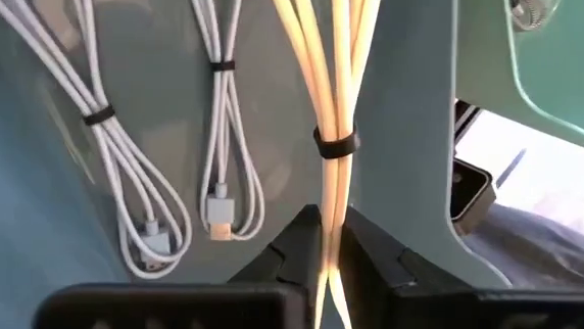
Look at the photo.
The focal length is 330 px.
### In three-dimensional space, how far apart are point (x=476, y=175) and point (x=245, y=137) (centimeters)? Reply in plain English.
The straight-line distance between point (x=476, y=175) and point (x=245, y=137) is 18.0 centimeters.

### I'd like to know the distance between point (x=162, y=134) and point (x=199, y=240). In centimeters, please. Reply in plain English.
From point (x=162, y=134) to point (x=199, y=240) it is 7.1 centimeters.

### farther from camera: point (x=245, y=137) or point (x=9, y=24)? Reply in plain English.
For point (x=245, y=137) versus point (x=9, y=24), the deeper object is point (x=245, y=137).

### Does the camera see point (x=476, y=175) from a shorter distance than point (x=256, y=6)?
nope

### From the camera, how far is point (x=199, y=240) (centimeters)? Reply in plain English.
Point (x=199, y=240) has a depth from the camera of 20.6 centimeters.

